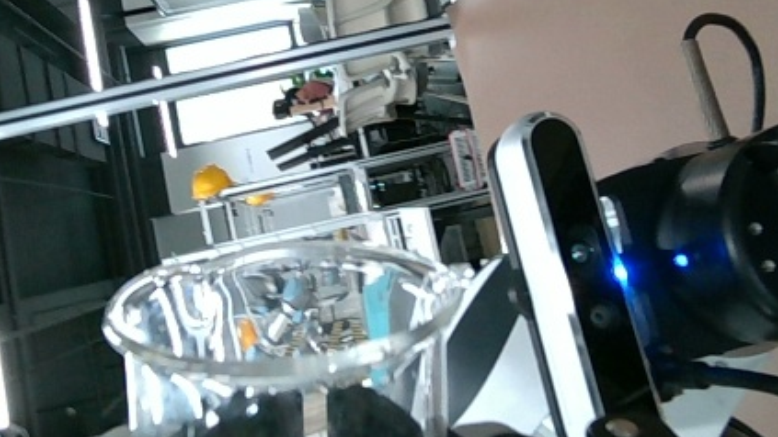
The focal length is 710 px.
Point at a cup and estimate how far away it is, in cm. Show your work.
Pixel: (286, 364)
Endpoints: (129, 400), (444, 400)
Size in the image = 444 - 129 = 315 px
Real size ≈ 4.5 cm
Distance from the camera = focal length · real size / size in the image = 710 · 4.5 / 315 = 10.1 cm
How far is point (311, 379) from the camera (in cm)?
9.1
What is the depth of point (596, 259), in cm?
23.3
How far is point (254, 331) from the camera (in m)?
0.127
